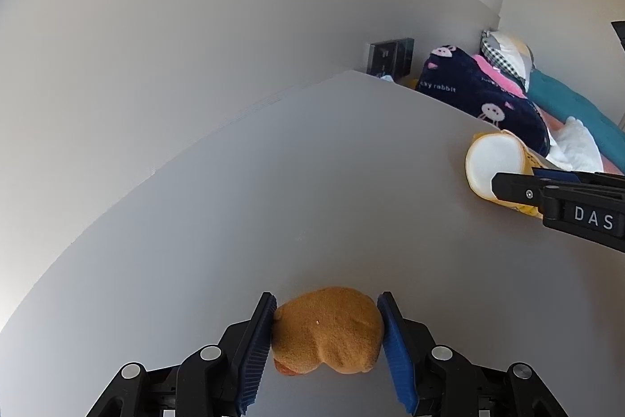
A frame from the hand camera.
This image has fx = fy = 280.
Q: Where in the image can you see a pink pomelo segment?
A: Not in the image.
